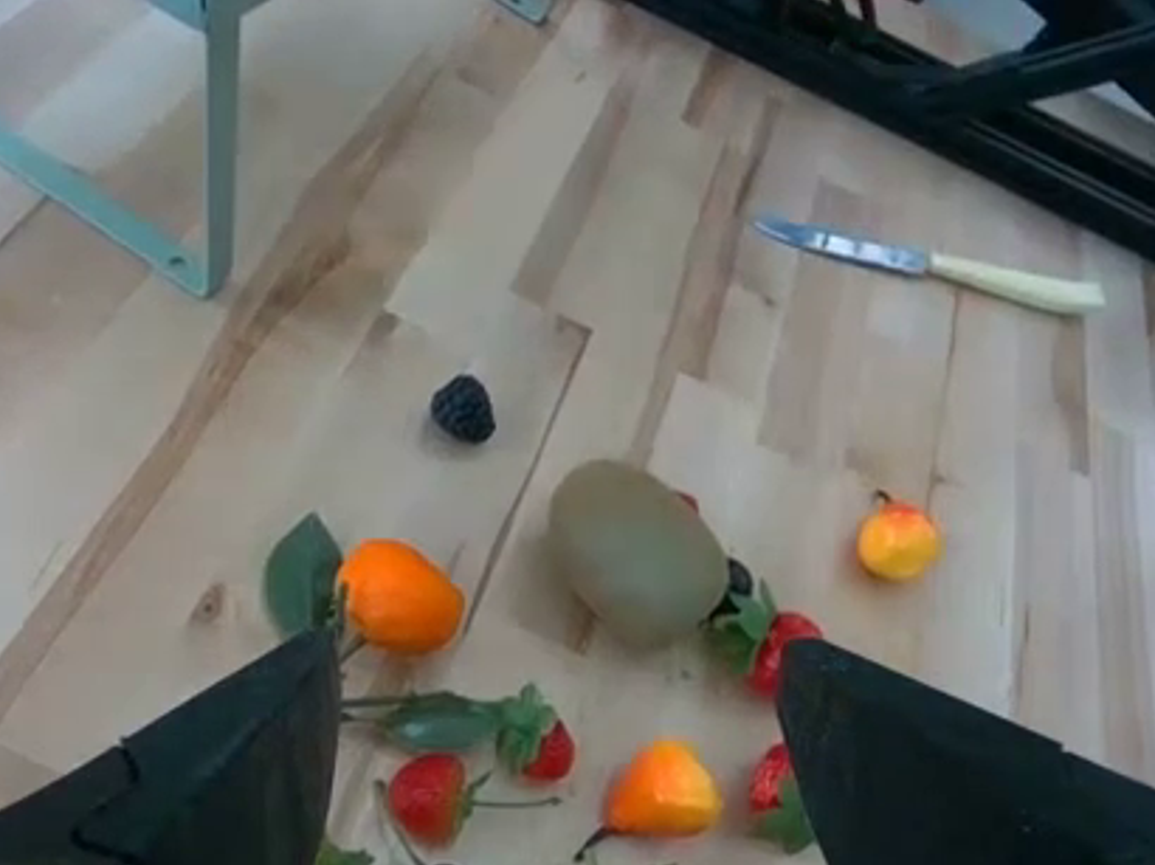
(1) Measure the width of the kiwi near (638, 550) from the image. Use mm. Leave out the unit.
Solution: 69
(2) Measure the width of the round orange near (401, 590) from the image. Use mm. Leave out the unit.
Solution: 41
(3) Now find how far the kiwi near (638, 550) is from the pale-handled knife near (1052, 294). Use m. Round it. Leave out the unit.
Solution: 0.36
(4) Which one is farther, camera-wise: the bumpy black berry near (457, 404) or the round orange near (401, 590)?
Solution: bumpy black berry
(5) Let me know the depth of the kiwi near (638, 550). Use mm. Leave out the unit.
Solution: 314
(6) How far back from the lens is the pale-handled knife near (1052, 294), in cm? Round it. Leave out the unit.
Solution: 51
